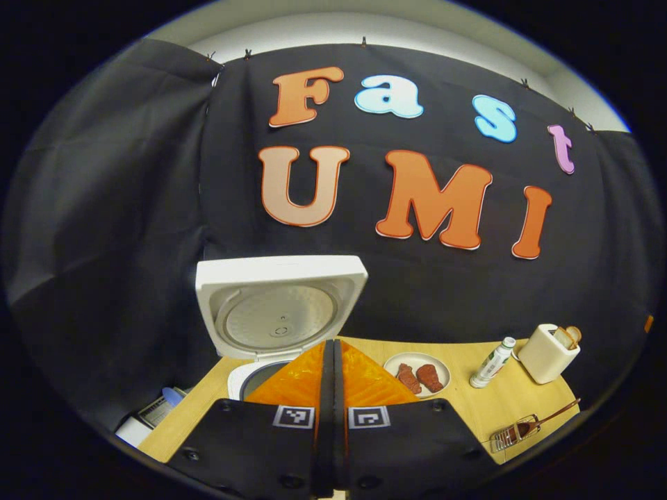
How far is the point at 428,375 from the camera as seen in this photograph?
1.629 feet

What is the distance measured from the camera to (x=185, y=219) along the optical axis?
73.5 cm

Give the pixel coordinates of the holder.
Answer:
(513,432)

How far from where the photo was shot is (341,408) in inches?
2.75

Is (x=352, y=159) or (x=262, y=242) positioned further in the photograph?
(x=262, y=242)

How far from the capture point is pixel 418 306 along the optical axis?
2.417ft

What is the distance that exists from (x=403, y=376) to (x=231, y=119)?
1210 mm

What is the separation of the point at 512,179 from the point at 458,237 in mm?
334

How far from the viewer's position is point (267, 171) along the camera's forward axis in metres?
0.74

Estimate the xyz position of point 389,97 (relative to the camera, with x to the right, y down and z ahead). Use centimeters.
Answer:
(19.3, -59.8, 57.6)

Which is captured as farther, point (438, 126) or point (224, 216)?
point (224, 216)

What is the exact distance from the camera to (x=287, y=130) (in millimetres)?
680

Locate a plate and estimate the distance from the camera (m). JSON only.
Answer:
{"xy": [398, 361], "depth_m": 0.573}

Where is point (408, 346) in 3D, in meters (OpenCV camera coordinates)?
(0.262, 0.378, 0.671)

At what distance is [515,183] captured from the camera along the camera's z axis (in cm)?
55.0

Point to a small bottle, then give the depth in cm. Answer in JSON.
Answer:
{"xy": [492, 363], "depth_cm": 38.7}

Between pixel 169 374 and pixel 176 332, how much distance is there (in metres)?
0.24

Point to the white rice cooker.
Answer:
(249, 378)

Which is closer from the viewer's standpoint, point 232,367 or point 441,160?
point 232,367

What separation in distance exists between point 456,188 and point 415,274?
1.170 feet

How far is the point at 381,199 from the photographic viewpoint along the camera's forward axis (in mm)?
676
